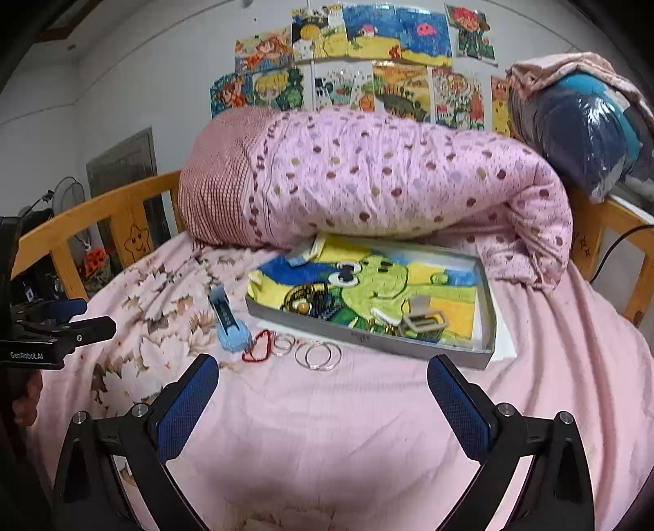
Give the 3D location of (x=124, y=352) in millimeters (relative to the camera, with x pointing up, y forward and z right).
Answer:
(-105, 289, -308)

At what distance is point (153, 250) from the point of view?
23.14 inches

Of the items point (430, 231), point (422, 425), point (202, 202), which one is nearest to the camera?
point (422, 425)

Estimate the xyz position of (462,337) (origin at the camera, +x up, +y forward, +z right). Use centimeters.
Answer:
(-7.1, 29.8, 18.9)

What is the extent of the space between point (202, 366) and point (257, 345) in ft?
0.756

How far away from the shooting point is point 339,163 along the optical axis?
1.470 feet

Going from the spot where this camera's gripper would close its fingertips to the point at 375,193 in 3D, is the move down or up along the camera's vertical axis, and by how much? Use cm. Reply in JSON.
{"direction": "up", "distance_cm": 19.6}

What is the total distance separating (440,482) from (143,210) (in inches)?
30.90

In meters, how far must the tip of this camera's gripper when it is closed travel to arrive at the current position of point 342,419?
0.133

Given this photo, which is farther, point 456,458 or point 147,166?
point 147,166

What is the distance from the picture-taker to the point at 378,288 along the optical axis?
0.411m

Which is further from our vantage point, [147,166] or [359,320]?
[147,166]

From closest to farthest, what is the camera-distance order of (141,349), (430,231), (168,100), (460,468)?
(460,468) < (141,349) < (430,231) < (168,100)

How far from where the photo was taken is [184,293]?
427 mm

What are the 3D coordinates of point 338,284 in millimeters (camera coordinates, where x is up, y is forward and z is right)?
(0, 428, 27)

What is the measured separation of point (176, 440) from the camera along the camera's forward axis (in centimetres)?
6.4

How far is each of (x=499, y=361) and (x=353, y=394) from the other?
19.0cm

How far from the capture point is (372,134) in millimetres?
452

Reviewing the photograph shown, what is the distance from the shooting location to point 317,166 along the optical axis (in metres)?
0.462

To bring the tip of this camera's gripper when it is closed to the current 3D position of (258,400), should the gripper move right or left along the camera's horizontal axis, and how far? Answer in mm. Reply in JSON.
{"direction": "left", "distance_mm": 69}

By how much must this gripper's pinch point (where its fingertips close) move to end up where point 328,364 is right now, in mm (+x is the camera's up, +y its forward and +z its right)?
(-58, 158, 6)

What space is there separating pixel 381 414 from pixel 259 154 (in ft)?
1.732

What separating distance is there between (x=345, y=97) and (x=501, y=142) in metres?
0.845

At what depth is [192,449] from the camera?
0.595ft

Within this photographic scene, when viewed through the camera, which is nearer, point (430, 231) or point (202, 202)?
point (430, 231)

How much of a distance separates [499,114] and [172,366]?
4.915ft

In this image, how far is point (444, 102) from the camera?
0.823 meters
